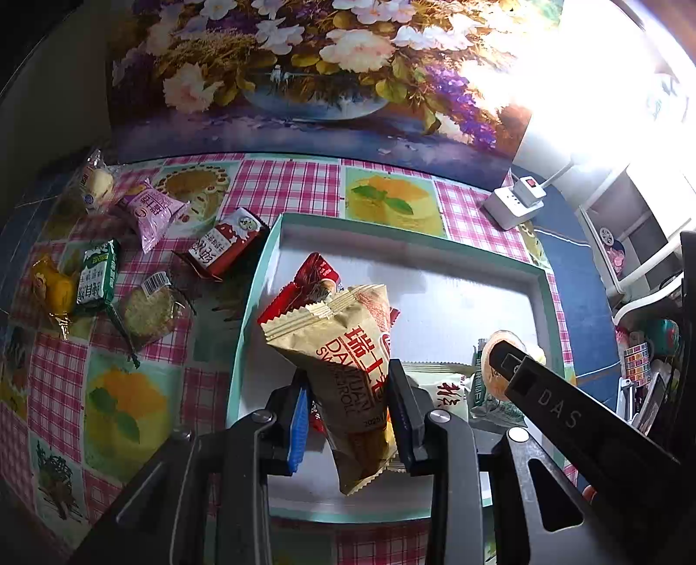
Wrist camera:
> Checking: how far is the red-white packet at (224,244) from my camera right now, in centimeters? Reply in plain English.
Its depth is about 20.4 cm.
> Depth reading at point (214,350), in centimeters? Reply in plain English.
Close to 19.2 cm.
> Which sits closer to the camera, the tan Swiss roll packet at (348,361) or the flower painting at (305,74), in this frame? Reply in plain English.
The tan Swiss roll packet sits closer.
